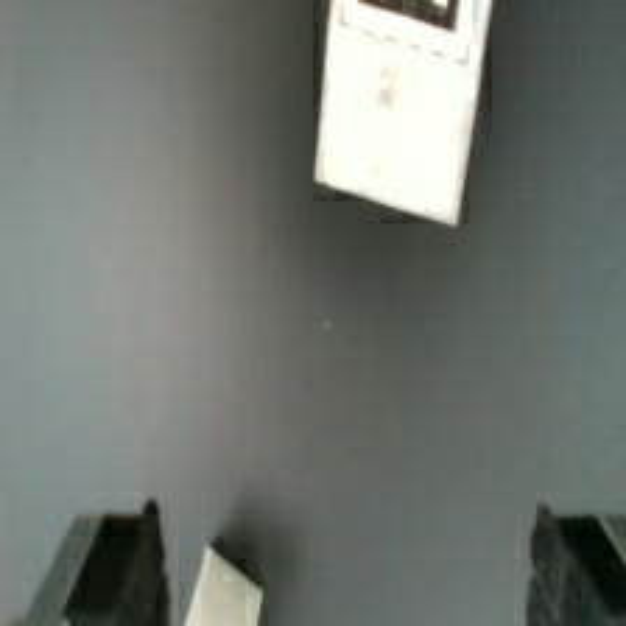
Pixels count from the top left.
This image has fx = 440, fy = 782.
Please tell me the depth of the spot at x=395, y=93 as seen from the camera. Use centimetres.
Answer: 9.3 cm
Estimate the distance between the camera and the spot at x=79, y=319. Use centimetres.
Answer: 14.2 cm
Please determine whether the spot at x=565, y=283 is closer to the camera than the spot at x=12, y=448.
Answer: yes
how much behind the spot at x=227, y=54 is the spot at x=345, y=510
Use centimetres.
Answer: 2.3 cm
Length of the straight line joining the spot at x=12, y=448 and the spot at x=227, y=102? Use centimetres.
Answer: 10.3 cm
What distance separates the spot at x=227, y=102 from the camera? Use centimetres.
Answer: 12.6 cm
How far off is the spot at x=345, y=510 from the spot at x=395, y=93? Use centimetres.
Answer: 8.3 cm
